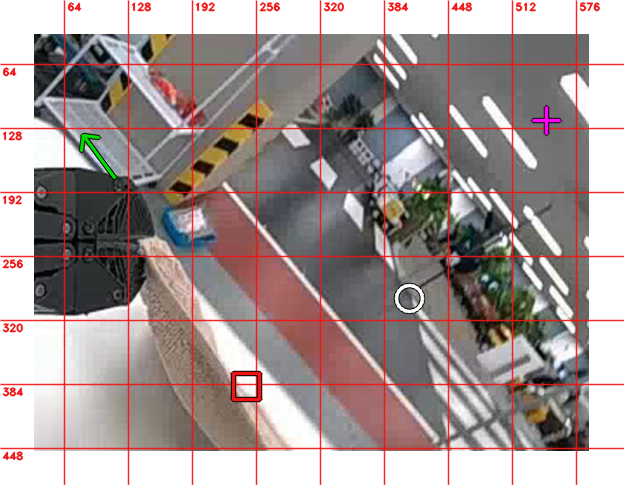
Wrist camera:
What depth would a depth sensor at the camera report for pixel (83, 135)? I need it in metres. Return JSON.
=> {"value_m": 1.72}
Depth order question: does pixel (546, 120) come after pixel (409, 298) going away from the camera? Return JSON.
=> {"value": false}
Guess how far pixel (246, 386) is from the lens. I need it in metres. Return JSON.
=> {"value_m": 0.50}
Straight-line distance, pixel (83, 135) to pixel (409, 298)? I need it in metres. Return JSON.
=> {"value_m": 5.63}
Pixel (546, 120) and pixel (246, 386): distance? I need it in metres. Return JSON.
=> {"value_m": 4.93}
